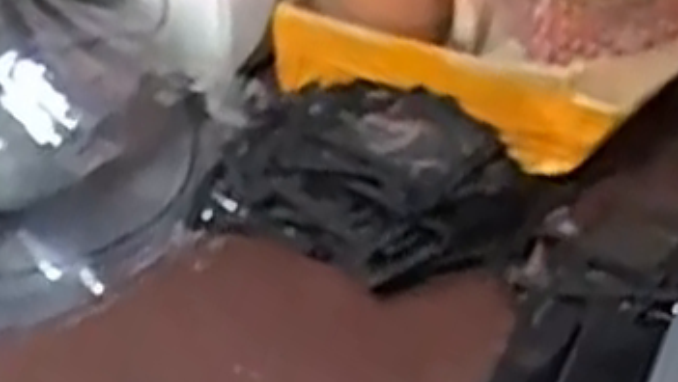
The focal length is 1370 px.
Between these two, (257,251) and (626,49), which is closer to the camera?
(257,251)

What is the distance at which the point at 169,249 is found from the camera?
2.855 feet

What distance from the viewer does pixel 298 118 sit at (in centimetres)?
86.8

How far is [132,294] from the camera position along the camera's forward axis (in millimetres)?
806

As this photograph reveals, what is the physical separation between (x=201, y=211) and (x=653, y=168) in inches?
11.39

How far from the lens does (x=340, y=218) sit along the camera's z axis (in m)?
0.819

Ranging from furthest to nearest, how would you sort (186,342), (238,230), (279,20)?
(279,20) > (238,230) > (186,342)

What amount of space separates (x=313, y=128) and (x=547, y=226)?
156 millimetres

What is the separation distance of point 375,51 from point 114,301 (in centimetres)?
24.2

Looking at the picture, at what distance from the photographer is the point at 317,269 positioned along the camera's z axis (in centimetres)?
81.6

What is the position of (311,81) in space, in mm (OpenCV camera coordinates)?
(-19, -76, 952)

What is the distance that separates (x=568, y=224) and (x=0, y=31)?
360mm

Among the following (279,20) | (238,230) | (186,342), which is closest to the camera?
(186,342)

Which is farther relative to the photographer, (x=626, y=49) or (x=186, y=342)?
(x=626, y=49)

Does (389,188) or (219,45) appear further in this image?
(219,45)

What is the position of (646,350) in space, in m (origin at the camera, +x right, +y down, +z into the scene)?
(0.163, 0.085, 0.727)

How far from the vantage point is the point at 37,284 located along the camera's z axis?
80.6 centimetres

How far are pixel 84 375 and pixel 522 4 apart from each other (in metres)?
0.449

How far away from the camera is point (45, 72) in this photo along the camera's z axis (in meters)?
0.813

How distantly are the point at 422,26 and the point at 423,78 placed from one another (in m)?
0.116

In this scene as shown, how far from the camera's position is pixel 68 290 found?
2.653 feet

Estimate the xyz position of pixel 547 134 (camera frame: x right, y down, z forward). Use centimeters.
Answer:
(13.1, -3.6, 86.1)

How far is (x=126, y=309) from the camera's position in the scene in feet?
2.592
